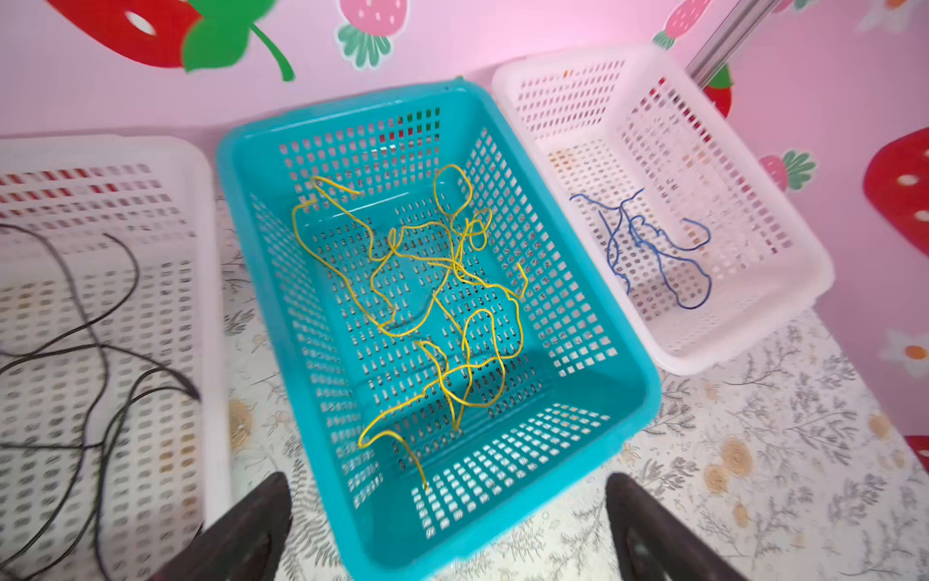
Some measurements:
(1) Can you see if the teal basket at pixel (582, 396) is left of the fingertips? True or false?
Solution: false
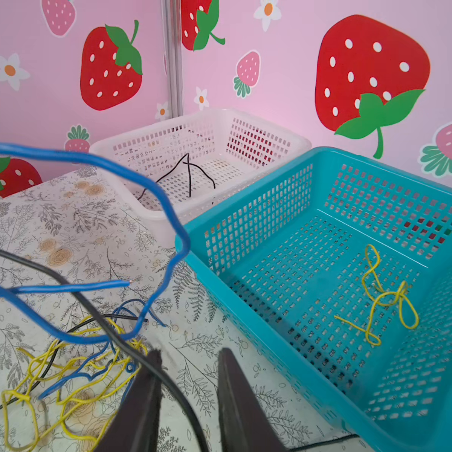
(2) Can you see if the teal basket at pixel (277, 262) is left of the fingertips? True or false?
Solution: false
